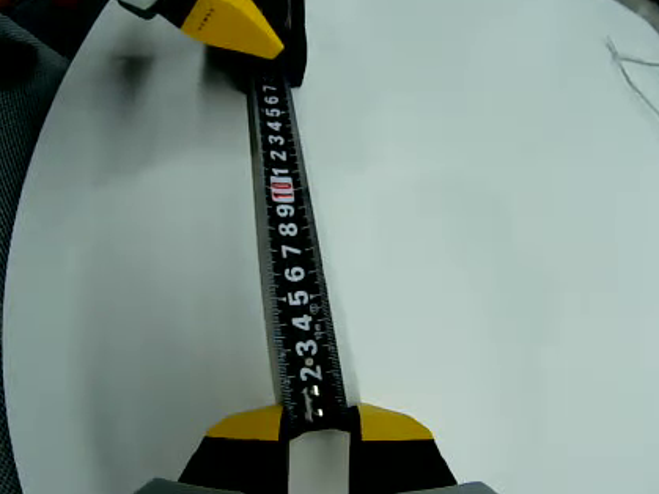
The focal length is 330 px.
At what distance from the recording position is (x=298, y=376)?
10.9 centimetres

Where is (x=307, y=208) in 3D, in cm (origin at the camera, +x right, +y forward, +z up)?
(-0.9, 13.5, 1.6)

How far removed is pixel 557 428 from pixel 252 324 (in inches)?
6.25

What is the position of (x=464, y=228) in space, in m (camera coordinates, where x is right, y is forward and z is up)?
(0.065, 0.150, 0.008)

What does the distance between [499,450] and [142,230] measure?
0.658 feet

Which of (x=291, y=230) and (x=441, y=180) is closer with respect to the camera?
(x=291, y=230)

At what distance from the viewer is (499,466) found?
0.378 ft

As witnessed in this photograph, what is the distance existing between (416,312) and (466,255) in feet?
0.120

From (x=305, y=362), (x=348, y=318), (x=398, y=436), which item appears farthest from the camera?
(x=348, y=318)

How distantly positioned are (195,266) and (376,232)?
0.083 metres

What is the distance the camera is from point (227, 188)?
0.153 m

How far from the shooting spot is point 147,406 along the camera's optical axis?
0.121 meters

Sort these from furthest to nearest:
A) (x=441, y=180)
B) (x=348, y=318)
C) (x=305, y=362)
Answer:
(x=441, y=180) > (x=348, y=318) > (x=305, y=362)

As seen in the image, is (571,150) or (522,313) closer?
(522,313)

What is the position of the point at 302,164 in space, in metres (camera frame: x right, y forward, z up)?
(-0.012, 0.144, 0.036)

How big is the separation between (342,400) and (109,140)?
0.190 m

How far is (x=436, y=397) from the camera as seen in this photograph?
4.98 inches

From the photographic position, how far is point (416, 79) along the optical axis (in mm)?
178

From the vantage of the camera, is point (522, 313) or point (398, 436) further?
point (522, 313)

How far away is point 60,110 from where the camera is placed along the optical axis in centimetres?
17.4

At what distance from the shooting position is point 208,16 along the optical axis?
0.119 m

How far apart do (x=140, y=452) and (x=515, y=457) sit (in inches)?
6.81

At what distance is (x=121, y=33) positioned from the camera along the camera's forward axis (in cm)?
20.1
